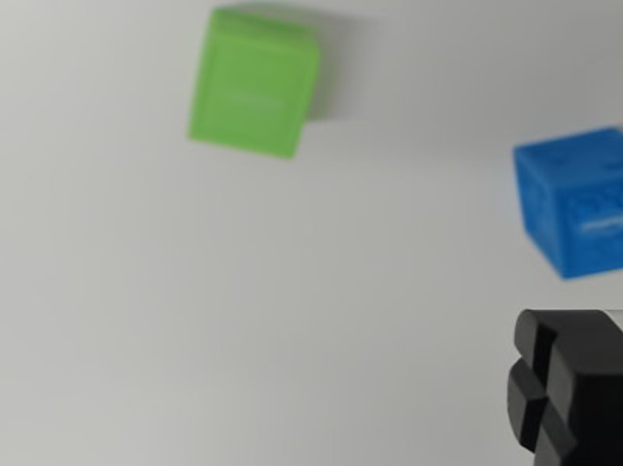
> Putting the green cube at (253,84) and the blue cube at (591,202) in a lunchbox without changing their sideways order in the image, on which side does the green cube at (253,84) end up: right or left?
left
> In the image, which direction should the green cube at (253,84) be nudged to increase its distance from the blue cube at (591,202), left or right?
left
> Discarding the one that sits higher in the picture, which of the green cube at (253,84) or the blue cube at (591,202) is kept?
the blue cube
